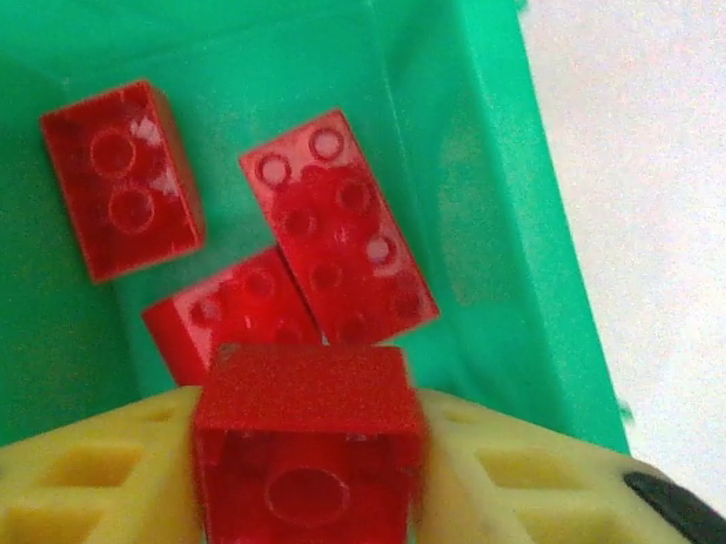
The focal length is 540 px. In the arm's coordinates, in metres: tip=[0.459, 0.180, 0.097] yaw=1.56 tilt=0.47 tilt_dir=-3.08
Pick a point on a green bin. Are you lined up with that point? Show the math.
Green bin: at (485, 207)
Spot straight below the gripper: (310, 413)
Gap right in the image ≈ 0.033 m
Gap up in the image ≈ 0.036 m
Image right, in the arm's axes = (cos(yaw), sin(yaw)) = (cos(1.56), sin(1.56)) = (0.011, 1.000)
Image up, in the arm's axes = (-sin(yaw), cos(yaw)) = (-1.000, 0.011)
Move = gap right · image right + gap up · image up = 0.033 · (0.011, 1.000) + 0.036 · (-1.000, 0.011) = (-0.036, 0.033) m
Goal = tip + move = (0.459, 0.180) + (-0.036, 0.033) = (0.423, 0.213) m
Length of the move = √((-0.036)² + 0.033²) = 0.049 m
Lined up (within 0.02 m)? 0.049 ≥ 0.02, so no
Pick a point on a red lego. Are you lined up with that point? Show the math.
Red lego: at (306, 406)
Spot straight below the gripper: (310, 413)
Gap right in the image ≈ 0.000 m
Gap up in the image ≈ 0.007 m
Image right, in the arm's axes = (cos(yaw), sin(yaw)) = (cos(1.56), sin(1.56)) = (0.011, 1.000)
Image up, in the arm's axes = (-sin(yaw), cos(yaw)) = (-1.000, 0.011)
Move = gap right · image right + gap up · image up = 0.000 · (0.011, 1.000) + 0.007 · (-1.000, 0.011) = (-0.007, 0.000) m
Goal = tip + move = (0.459, 0.180) + (-0.007, 0.000) = (0.452, 0.180) m
Length of the move = √((-0.007)² + 0.000²) = 0.007 m
Lined up (within 0.02 m)? 0.007 < 0.02, so yes
